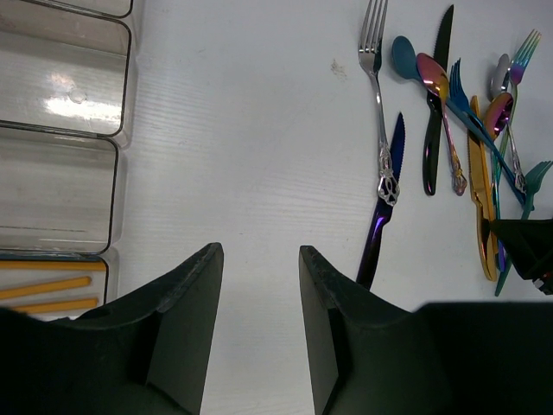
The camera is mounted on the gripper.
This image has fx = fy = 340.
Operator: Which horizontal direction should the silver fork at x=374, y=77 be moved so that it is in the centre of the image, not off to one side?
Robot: Left.
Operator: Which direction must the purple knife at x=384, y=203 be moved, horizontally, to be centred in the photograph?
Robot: Left.
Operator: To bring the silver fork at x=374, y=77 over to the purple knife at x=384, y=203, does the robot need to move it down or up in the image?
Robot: Down.
